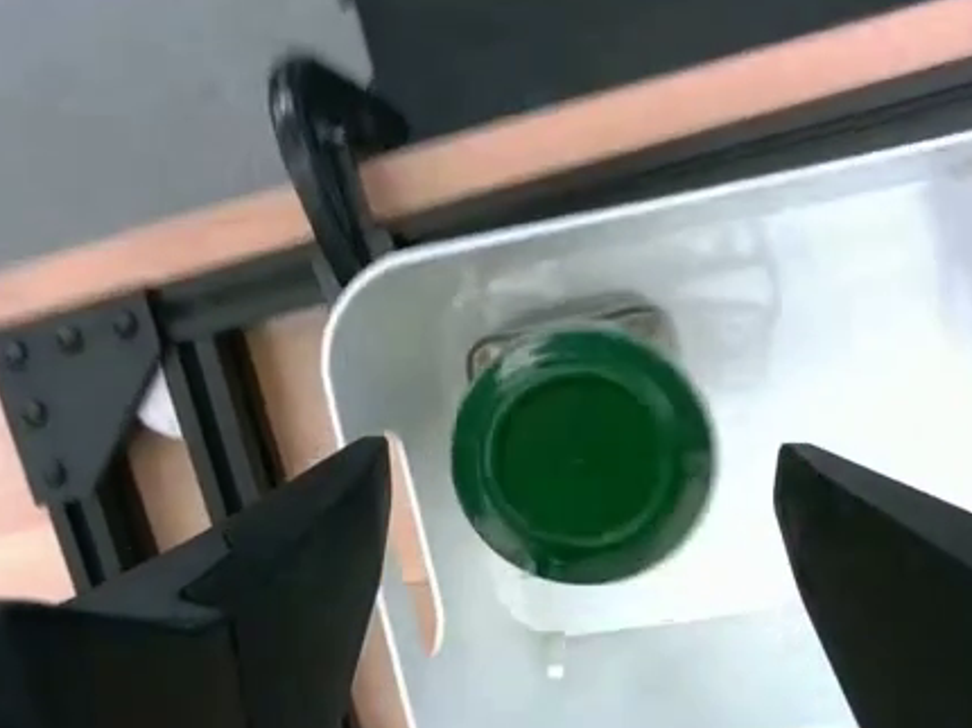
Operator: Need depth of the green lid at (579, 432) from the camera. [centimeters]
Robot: Looks like 12.3 centimeters.
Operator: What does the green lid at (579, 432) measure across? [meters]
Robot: Somewhere near 0.044 meters.
